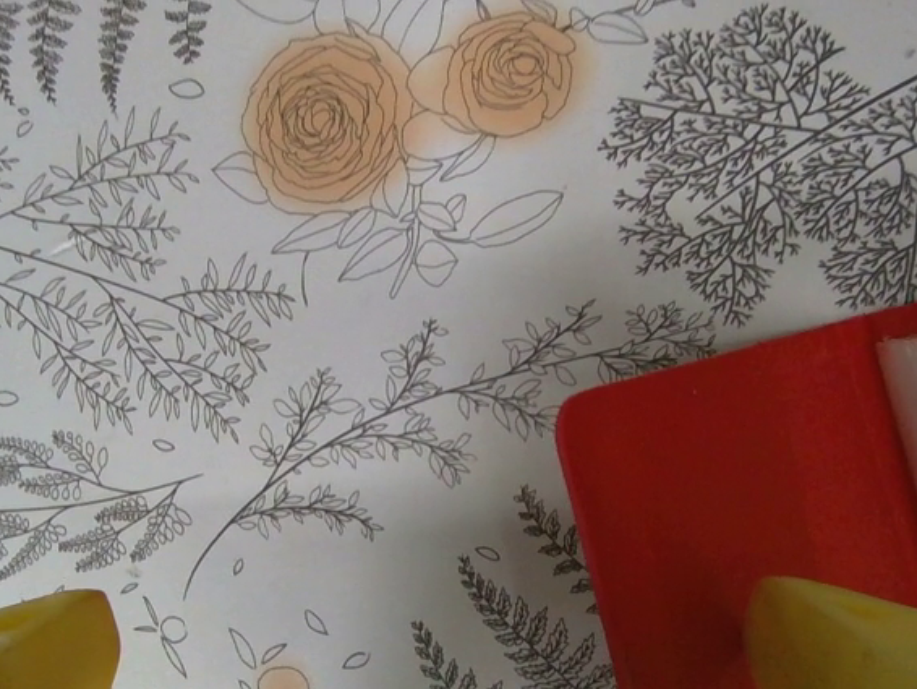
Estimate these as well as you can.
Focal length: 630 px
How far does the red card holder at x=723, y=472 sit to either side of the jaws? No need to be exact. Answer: right: 45 millimetres
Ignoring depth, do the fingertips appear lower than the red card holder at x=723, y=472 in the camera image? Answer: yes
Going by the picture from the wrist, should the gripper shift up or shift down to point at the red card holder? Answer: up
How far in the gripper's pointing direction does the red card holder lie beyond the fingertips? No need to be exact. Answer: 12 millimetres
